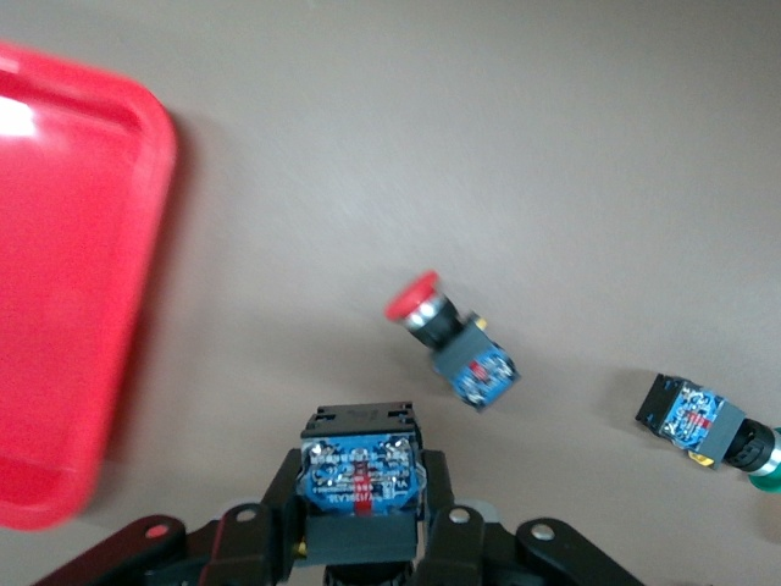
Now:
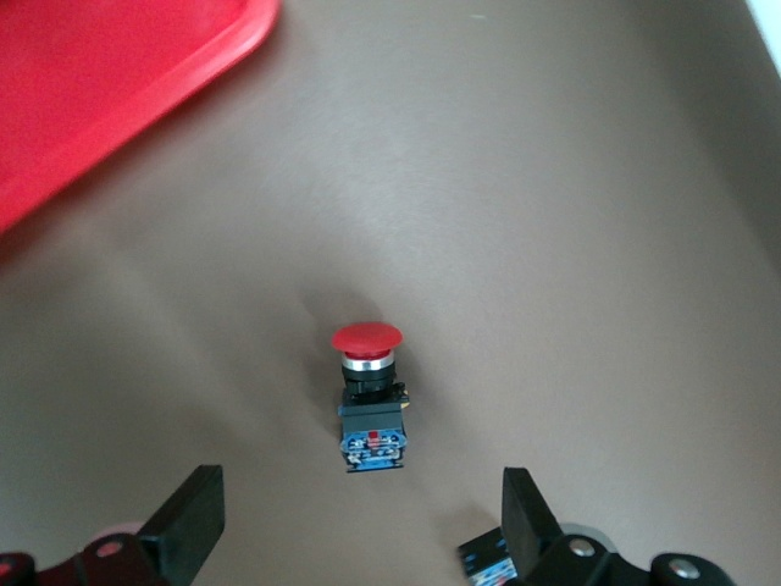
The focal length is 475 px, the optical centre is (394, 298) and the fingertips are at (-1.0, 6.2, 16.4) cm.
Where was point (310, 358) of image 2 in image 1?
[387, 347]
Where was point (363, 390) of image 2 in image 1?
[438, 337]
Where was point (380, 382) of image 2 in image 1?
[448, 321]
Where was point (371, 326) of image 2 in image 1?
[409, 285]
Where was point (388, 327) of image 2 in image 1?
[420, 274]
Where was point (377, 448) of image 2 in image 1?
[487, 375]
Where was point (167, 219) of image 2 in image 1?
[210, 318]
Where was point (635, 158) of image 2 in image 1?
out of view
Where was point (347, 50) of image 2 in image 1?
[241, 106]
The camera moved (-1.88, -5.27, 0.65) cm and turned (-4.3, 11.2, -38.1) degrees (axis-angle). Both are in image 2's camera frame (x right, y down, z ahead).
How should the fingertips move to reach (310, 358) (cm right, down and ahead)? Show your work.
Same point in image 1: (387, 347)
Lens distortion: small
With the camera's turn undone = (387, 347) rotated by (4.3, -11.2, 38.1) degrees = (282, 269)
Parallax in y = 269 − 358 = -89 px
Pixels from centre = 269 − 298 = -29 px
Depth = (focal length × move down − pixels from centre × move ahead) / parallax = (475 × (-5.27) − (-29) × 0.65) / (-89) = (-2503.25 − (-18.85)) / (-89) = -2484.4 / (-89) = 27.9 cm
Right of the camera = (x − centre x) × depth / focal length = (310 − 394) × 27.9 / 475 = -4.9 cm
Down from the camera = (y − centre y) × depth / focal length = (358 − 298) × 27.9 / 475 = 3.5 cm
Offset = (right, down, depth) − fingertips = (-4.9, 3.5, 27.9) − (-1.0, 6.2, 16.4) = (-3.9, -2.7, 11.5) cm
If I closed now, would that point be between the fingertips? no
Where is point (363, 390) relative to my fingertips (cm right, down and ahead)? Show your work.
Same point in image 1: (438, 337)
Lens distortion: small
With the camera's turn undone = (438, 337) rotated by (4.3, -11.2, 38.1) degrees = (329, 293)
Parallax in y = 293 − 390 = -97 px
Pixels from centre = 293 − 298 = -5 px
Depth = (focal length × move down − pixels from centre × move ahead) / parallax = (475 × (-5.27) − (-5) × 0.65) / (-97) = (-2503.25 − (-3.25)) / (-97) = -2500 / (-97) = 25.8 cm
Right of the camera = (x − centre x) × depth / focal length = (363 − 394) × 25.8 / 475 = -1.7 cm
Down from the camera = (y − centre y) × depth / focal length = (390 − 298) × 25.8 / 475 = 5.0 cm
Offset = (right, down, depth) − fingertips = (-1.7, 5.0, 25.8) − (-1.0, 6.2, 16.4) = (-0.7, -1.2, 9.4) cm
If I closed now, would that point be between the fingertips? no
